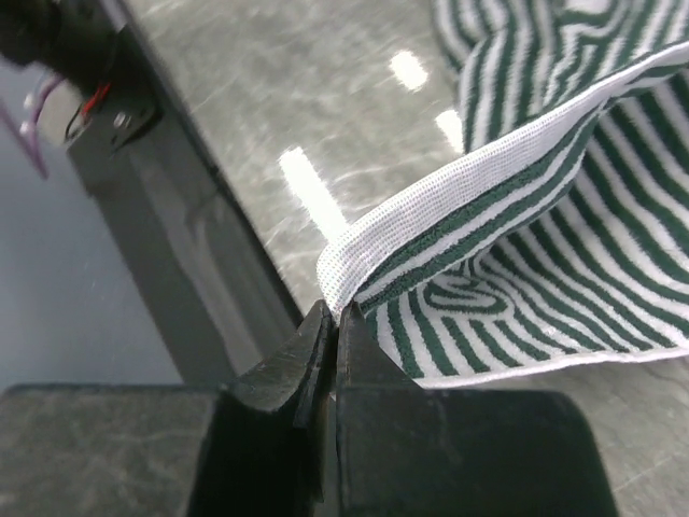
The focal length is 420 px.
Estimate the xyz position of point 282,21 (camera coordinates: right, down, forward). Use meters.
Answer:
(-0.063, -0.210, 0.374)

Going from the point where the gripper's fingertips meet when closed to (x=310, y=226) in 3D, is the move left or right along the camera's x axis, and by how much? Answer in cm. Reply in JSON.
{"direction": "left", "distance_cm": 3.0}

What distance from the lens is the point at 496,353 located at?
25.2 centimetres

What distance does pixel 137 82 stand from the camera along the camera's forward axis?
0.412 meters

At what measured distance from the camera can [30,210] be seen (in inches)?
17.76

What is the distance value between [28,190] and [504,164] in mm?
508

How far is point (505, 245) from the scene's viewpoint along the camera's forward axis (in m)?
0.279

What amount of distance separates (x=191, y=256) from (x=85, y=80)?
0.686 ft

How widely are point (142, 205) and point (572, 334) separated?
14.87 inches

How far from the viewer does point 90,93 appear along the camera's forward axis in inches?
16.65

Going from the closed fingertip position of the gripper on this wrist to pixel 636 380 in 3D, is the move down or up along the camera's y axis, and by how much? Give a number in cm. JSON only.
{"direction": "down", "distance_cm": 6.0}

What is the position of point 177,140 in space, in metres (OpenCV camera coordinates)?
(-0.166, -0.110, 0.397)

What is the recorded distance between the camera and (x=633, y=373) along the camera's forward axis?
0.268 meters

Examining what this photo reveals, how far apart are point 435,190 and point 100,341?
15.46 inches

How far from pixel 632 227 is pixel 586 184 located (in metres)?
0.039

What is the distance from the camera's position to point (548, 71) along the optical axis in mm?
280

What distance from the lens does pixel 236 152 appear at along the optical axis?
37.7 cm

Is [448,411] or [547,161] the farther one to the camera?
[547,161]

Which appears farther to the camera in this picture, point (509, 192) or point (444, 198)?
point (509, 192)

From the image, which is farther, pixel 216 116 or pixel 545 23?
pixel 216 116

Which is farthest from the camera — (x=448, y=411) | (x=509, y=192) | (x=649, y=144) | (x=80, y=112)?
(x=80, y=112)

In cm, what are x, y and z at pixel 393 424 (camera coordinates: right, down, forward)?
(0.3, 1.3, 3.2)

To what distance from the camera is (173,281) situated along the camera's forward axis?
384 mm

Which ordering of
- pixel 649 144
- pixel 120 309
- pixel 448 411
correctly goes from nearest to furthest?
pixel 448 411, pixel 649 144, pixel 120 309

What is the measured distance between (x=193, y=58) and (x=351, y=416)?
1.472 feet

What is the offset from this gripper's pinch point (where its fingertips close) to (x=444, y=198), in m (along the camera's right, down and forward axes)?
(0.037, -0.039, -0.002)

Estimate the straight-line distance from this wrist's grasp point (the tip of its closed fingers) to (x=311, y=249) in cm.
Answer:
20.0
